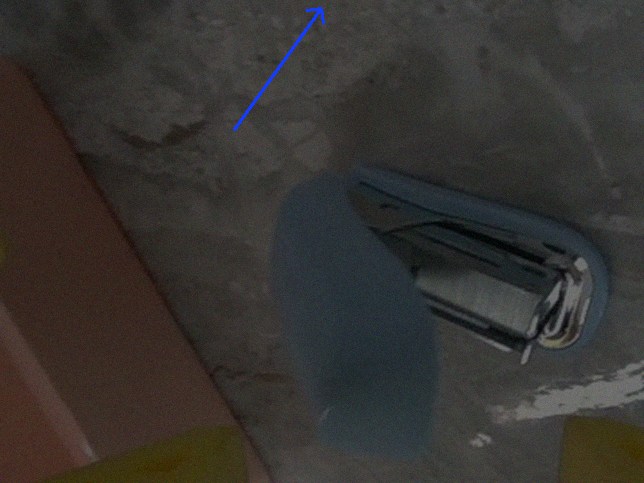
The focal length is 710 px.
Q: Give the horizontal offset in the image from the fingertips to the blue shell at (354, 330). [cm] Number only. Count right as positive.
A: -0.7
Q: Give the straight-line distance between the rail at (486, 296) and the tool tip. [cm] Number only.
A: 4.7
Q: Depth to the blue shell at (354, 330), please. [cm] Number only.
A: 10.3
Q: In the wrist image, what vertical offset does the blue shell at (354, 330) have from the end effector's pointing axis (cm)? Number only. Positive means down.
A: -0.9
